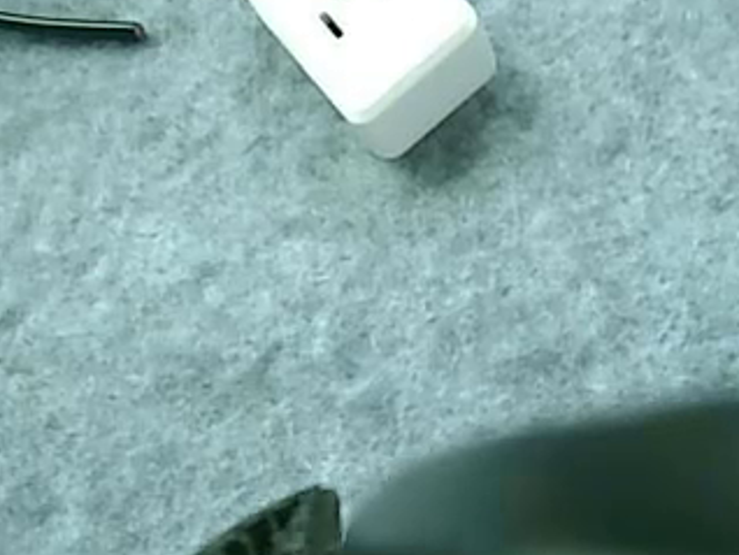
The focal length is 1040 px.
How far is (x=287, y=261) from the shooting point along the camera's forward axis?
8.04 inches

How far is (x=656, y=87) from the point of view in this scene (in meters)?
0.192

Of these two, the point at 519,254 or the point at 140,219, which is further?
the point at 140,219

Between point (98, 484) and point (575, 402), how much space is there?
93 mm

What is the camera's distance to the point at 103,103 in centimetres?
22.6

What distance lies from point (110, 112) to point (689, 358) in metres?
0.128

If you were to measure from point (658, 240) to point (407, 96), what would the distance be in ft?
0.169

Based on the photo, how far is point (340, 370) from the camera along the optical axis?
19.6cm

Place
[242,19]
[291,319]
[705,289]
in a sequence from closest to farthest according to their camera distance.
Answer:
[705,289] < [291,319] < [242,19]

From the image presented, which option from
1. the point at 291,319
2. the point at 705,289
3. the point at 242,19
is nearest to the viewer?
the point at 705,289

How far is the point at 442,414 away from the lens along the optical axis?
0.189 meters

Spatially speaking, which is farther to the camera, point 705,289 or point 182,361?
point 182,361

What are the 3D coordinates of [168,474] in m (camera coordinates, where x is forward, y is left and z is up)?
(0.201, 0.038, -0.038)

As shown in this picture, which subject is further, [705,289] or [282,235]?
[282,235]

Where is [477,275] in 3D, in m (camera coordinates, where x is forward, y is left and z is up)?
(0.193, -0.020, 0.000)

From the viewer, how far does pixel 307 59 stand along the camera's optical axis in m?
0.193

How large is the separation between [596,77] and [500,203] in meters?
0.030

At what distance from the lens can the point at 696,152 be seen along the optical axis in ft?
0.614

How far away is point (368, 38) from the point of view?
0.189 m

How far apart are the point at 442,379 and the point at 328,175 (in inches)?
1.85

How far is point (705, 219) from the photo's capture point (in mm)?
183

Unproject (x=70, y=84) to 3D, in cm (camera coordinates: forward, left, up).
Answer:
(23.0, 6.3, 4.0)

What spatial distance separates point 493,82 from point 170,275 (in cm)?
7.4
